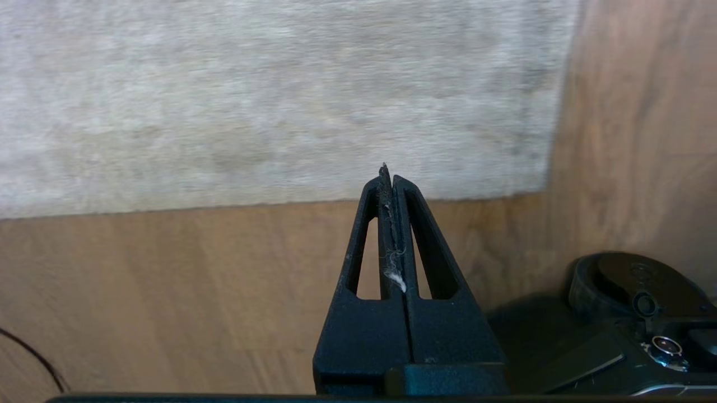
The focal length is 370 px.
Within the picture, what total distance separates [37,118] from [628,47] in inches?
28.72

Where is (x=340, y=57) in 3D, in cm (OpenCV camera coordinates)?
(-2.1, -17.3, 41.8)

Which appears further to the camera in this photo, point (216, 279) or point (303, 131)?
point (216, 279)

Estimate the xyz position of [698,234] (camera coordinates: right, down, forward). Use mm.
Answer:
(483, 39, 512)

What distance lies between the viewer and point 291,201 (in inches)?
19.72

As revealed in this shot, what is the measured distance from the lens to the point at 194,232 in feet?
1.761

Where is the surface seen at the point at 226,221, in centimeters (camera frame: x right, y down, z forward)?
(-19.3, 2.2, 52.6)

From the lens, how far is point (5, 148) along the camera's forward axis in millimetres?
486

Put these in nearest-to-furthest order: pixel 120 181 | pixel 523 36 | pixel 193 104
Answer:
pixel 523 36 < pixel 193 104 < pixel 120 181

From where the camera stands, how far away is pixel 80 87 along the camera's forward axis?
0.444 meters

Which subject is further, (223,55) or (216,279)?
(216,279)

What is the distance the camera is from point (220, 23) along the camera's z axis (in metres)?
0.406

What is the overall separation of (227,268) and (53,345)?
1.295 feet

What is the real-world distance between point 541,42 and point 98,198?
609 millimetres

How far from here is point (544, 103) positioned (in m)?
0.428

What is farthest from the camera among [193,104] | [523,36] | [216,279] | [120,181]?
[216,279]

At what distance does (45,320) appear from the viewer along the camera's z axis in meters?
0.631

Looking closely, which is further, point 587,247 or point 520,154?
point 587,247

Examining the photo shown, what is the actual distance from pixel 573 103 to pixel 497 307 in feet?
1.057

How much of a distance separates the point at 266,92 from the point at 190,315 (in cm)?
40.5

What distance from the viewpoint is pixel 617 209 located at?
501 millimetres

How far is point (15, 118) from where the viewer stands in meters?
0.467

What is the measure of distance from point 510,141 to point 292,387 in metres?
0.561
